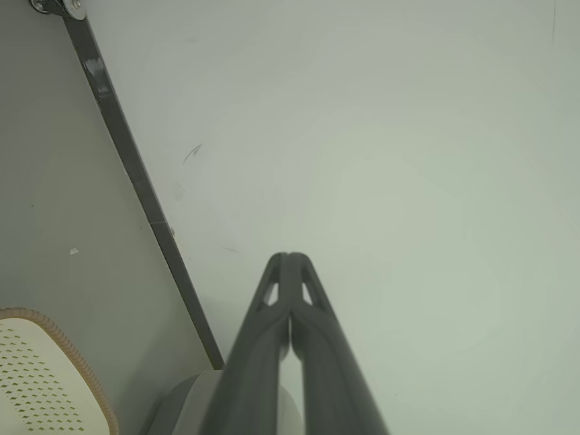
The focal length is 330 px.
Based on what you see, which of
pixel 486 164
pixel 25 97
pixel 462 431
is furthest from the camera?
pixel 462 431

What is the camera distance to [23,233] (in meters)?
0.496

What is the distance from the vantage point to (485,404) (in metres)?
0.988

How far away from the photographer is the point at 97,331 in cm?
62.1

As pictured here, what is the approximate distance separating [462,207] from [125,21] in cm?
75.7

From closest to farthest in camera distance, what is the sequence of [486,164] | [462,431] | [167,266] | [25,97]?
1. [25,97]
2. [486,164]
3. [167,266]
4. [462,431]

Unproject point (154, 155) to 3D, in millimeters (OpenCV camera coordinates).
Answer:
(-296, -136, 723)

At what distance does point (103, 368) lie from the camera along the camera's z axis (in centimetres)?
62.2

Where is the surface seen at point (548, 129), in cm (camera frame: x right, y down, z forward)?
(48.2, -16.4, 59.4)

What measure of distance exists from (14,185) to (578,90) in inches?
37.26

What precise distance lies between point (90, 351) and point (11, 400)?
0.567 ft

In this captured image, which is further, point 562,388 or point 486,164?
point 562,388

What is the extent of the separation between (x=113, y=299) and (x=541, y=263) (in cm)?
93.4

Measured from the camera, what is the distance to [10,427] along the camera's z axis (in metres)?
0.432

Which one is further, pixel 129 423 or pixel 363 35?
pixel 129 423

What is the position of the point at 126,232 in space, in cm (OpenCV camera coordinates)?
(-36.1, 3.4, 72.9)

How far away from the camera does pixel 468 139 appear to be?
625 millimetres

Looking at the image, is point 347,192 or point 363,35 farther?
point 347,192

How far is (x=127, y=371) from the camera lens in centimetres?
69.0

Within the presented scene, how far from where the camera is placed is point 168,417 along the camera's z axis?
2.246ft

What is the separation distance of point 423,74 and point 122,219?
67.4 centimetres

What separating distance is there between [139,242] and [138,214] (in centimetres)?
6.4

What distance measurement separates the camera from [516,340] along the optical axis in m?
0.846
